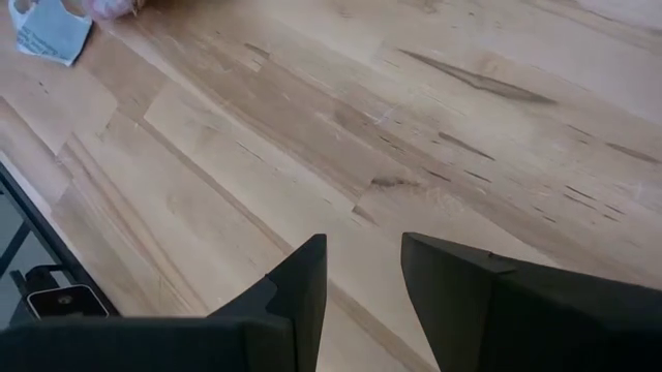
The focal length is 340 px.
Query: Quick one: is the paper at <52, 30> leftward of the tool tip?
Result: yes
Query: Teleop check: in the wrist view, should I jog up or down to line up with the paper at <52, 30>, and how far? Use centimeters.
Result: 8.7 cm up relative to the gripper axis.
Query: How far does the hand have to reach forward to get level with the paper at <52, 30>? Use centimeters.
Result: Still 26.5 cm.
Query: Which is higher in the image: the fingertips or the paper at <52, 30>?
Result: In the image, the paper at <52, 30> appears higher than the fingertips.
